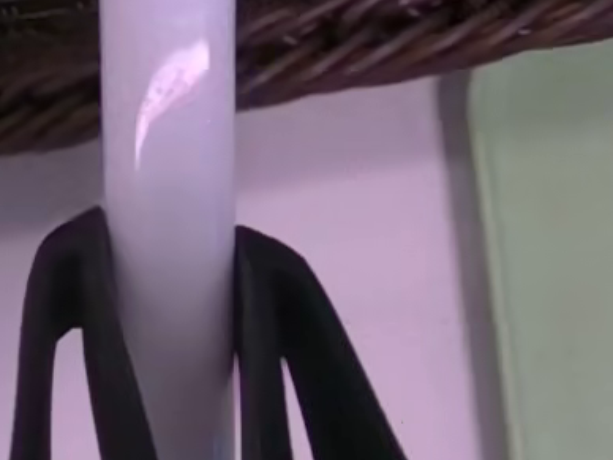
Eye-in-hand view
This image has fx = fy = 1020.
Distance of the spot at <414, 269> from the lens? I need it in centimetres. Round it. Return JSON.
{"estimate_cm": 28}

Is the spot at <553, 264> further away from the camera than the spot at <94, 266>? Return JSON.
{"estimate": true}

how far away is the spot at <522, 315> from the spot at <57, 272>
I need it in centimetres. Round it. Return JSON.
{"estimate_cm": 18}

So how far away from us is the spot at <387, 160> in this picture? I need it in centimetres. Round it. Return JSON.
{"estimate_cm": 29}

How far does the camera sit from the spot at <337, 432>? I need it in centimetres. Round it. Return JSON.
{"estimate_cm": 10}

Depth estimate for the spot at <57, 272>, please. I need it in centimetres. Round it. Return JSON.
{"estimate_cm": 12}

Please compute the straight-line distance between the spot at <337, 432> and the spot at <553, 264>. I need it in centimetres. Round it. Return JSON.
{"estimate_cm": 19}

